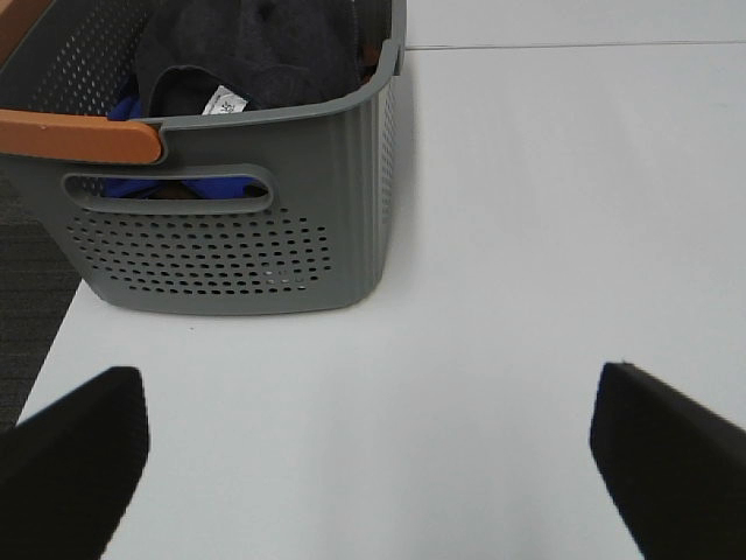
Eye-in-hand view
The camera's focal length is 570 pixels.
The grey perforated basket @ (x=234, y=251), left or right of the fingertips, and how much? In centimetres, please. Roughly 8.5 cm left.
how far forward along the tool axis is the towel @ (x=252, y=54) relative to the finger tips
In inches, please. The towel @ (x=252, y=54): 17.0 in.
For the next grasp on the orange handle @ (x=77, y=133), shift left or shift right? I'd say left.
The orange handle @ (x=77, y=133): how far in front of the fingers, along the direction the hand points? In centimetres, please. Approximately 19.9 cm.
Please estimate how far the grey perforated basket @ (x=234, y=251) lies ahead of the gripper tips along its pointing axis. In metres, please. Approx. 0.253 m.
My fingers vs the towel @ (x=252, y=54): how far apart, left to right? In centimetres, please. Roughly 9.7 cm left for the towel @ (x=252, y=54).
